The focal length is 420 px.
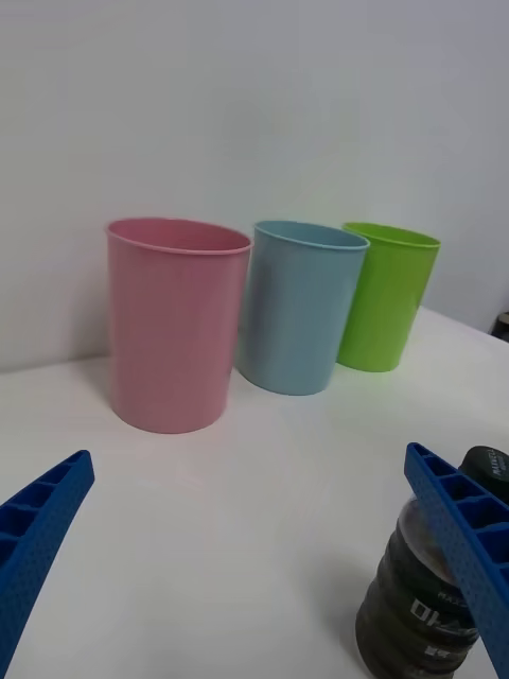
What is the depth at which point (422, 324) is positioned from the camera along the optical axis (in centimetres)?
97.8

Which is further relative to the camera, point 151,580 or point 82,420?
point 82,420

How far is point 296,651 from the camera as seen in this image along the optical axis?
0.293 meters

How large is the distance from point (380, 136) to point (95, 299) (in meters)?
0.581

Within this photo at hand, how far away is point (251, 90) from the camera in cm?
58.9

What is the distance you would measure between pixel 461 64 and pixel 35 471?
0.985 metres

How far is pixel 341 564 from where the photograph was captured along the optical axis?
14.29 inches

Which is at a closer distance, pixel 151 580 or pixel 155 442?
pixel 151 580

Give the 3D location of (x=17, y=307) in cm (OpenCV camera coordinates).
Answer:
(-30.6, -4.5, 53.9)

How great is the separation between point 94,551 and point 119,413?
190mm

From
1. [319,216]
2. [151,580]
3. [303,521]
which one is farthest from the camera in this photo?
[319,216]

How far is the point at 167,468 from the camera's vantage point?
44.6 cm

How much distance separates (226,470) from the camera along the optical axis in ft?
1.494

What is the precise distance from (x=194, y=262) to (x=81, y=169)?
0.233 metres

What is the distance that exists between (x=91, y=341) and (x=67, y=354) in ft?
0.128

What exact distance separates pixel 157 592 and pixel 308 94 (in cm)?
67.9

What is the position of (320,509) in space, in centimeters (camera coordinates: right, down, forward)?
(6.8, 17.0, 41.9)

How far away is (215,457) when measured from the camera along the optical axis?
47.2cm

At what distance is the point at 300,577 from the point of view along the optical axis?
1.140 ft

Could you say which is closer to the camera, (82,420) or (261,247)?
(82,420)

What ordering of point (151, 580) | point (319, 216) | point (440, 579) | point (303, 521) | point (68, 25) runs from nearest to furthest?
point (440, 579) < point (151, 580) < point (303, 521) < point (68, 25) < point (319, 216)

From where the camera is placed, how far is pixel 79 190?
20.47 inches

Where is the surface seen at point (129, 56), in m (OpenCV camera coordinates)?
(-0.146, -0.339, 0.491)
